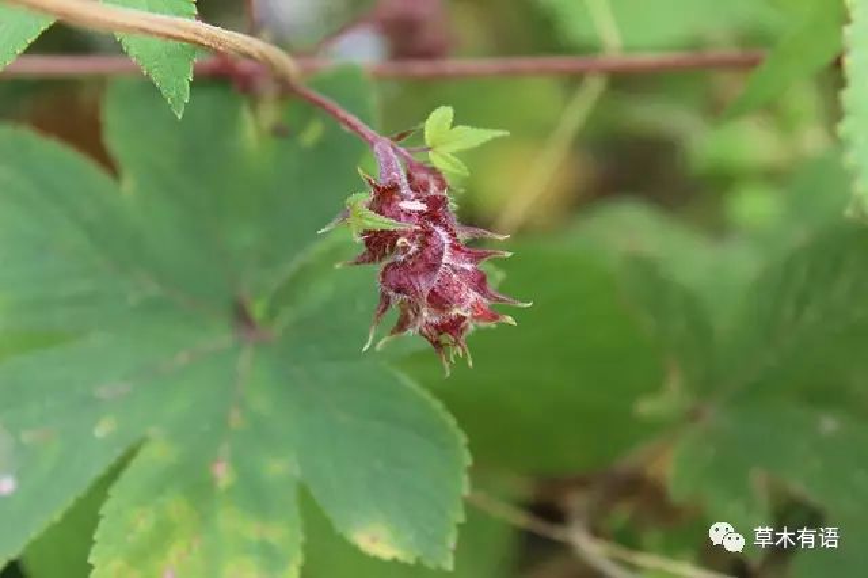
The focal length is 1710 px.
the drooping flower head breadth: 1.2 centimetres
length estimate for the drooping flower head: 2.2 centimetres
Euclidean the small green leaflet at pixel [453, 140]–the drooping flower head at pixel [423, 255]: 1.5 centimetres
